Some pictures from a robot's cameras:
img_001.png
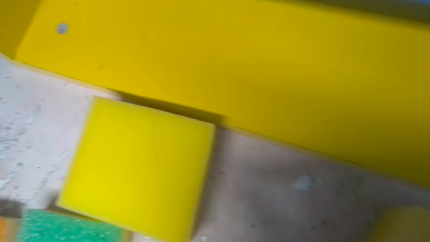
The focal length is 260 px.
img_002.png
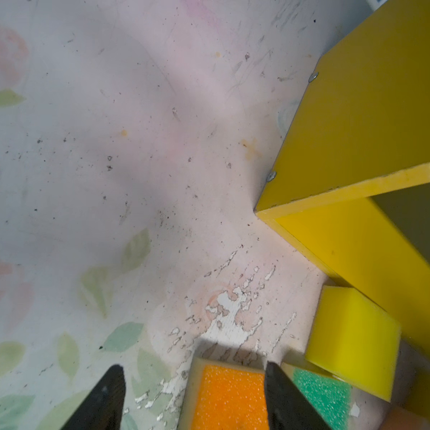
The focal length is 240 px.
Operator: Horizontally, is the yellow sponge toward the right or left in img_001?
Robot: left
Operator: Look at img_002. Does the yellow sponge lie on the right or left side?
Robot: right
